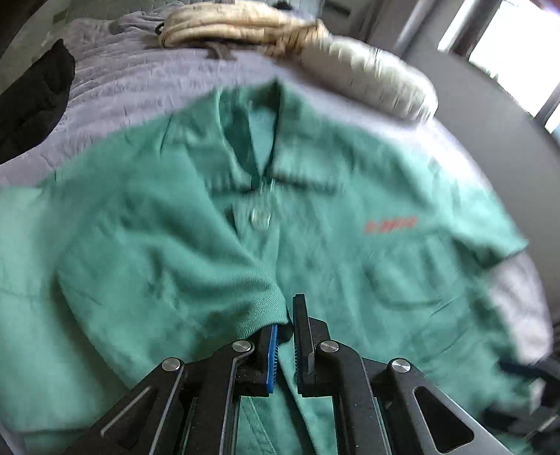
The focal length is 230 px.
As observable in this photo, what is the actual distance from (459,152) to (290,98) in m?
0.514

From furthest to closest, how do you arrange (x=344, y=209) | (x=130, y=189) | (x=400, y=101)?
(x=400, y=101), (x=344, y=209), (x=130, y=189)

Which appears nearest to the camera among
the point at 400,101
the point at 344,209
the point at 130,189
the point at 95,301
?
the point at 95,301

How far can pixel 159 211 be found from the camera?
0.130m

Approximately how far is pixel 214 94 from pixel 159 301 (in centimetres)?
19.6

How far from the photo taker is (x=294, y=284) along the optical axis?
0.146 m

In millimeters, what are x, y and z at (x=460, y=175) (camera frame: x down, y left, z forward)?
(-116, -372, 356)

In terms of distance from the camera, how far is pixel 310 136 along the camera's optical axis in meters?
0.227

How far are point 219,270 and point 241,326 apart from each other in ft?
0.116

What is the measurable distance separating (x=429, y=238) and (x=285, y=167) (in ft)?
0.550

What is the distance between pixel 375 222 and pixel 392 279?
55 millimetres

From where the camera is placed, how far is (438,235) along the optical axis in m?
0.214

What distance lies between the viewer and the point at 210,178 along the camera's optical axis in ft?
0.524

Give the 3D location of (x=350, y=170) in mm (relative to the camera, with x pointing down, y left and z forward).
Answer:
(-59, -72, 222)

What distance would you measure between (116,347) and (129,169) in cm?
12.6

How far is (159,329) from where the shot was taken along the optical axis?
0.328 feet

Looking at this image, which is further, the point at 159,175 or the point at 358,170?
the point at 358,170

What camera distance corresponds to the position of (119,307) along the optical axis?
0.098 m

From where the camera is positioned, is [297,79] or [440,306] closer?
[440,306]

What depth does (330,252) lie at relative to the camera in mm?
163

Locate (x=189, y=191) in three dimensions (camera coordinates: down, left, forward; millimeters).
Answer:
(-25, 59, 142)

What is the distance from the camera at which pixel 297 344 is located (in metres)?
0.074

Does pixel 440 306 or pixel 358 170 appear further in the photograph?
pixel 358 170
